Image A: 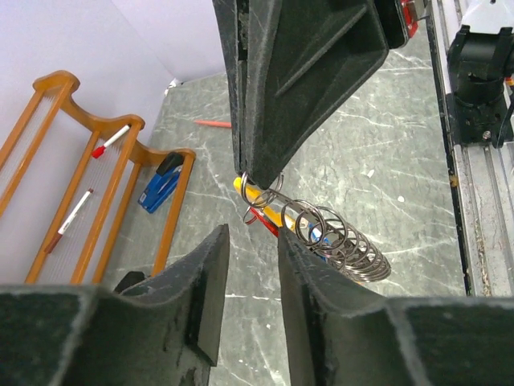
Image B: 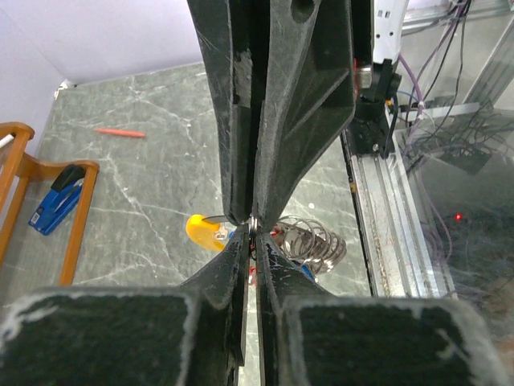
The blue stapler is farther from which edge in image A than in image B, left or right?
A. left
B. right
A
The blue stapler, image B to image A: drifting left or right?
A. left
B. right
B
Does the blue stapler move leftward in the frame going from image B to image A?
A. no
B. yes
A
